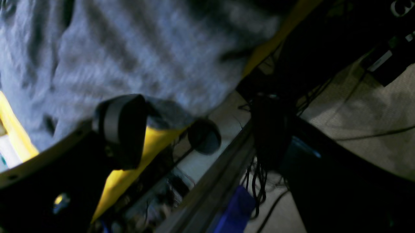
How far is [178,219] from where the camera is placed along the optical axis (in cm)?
27.2

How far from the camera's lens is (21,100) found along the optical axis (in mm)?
297

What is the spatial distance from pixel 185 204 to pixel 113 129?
0.266 m

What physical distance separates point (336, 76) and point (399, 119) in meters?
0.242

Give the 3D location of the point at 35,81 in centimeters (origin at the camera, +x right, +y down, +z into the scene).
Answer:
(-21.9, -4.5, 22.3)

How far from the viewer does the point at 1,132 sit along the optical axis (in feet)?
1.759

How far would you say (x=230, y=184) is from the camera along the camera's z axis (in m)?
0.351

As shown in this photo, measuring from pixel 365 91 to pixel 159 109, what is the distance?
770 millimetres

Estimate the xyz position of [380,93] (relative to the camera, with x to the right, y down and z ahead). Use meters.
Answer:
(0.584, -0.077, 0.593)

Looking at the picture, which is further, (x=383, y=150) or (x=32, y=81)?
(x=383, y=150)

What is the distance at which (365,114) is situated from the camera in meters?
0.631

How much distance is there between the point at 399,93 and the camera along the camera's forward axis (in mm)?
568

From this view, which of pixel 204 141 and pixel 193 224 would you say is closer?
pixel 193 224

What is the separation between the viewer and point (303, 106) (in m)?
0.733

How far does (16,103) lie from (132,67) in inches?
15.13

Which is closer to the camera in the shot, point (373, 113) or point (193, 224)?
point (193, 224)

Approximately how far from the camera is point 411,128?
1.905 ft
